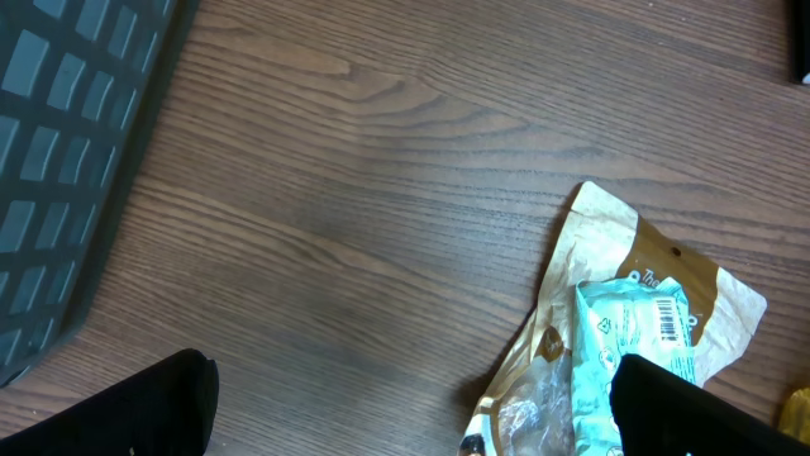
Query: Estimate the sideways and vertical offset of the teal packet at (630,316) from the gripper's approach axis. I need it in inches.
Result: Move 5.2 in right and 3.1 in down.
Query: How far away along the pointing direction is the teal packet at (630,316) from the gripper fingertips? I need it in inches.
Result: It's 4.8 in.
